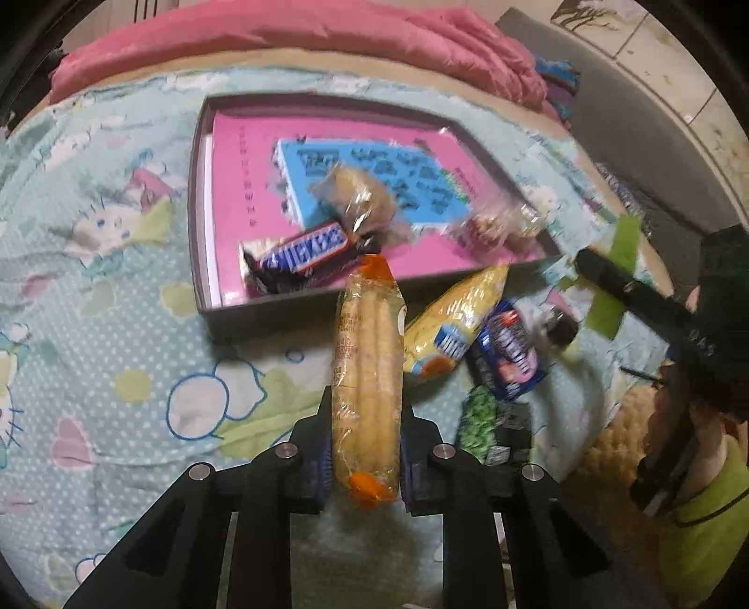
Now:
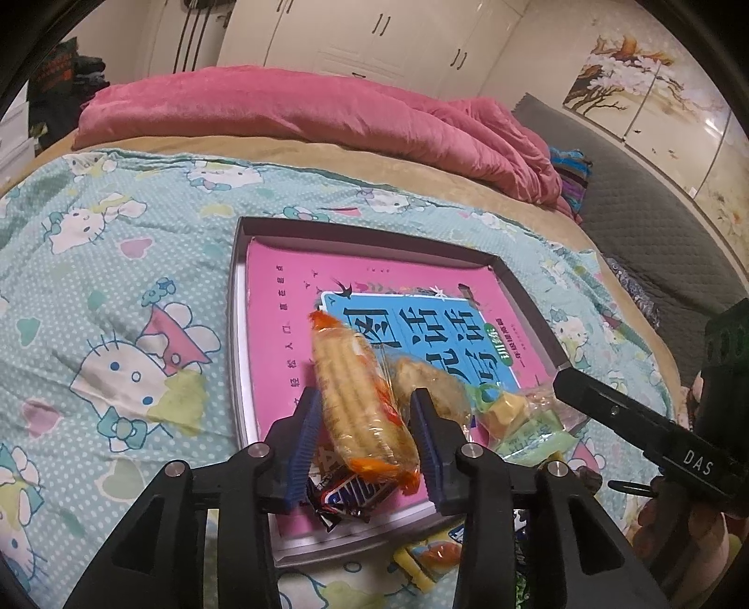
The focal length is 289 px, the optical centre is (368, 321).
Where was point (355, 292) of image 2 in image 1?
[308, 139]
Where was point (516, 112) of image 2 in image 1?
[499, 23]
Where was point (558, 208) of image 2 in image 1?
[544, 111]
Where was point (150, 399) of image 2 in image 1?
[127, 233]
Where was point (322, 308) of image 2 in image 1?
[277, 151]
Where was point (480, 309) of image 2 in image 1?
[437, 158]
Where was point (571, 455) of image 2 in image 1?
[543, 300]
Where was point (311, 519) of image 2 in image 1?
[250, 292]
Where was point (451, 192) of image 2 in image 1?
[417, 79]
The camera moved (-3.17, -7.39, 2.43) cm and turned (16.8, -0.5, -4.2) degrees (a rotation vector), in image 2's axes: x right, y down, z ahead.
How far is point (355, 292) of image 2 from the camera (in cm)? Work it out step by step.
Same point in image 1: (308, 139)
Lens distortion: too large to triangulate
Depth by eye ≈ 23.8 cm
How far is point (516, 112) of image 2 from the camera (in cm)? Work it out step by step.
Same point in image 1: (499, 23)
Lens distortion: too large to triangulate
Depth by eye ≈ 155.9 cm
